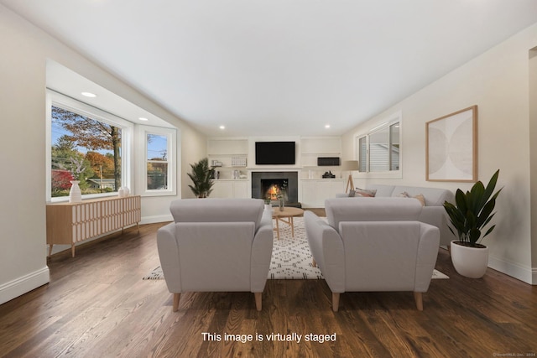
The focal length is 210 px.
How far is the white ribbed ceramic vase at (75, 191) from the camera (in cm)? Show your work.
Edge pixels: (75, 180), (75, 202)
Actual span ≈ 32.4 cm
Apparent span = 202 - 180 = 22 px
Distance from the camera = focal length * actual span / apparent span = 210 * 32.4 / 22 = 309.3 cm
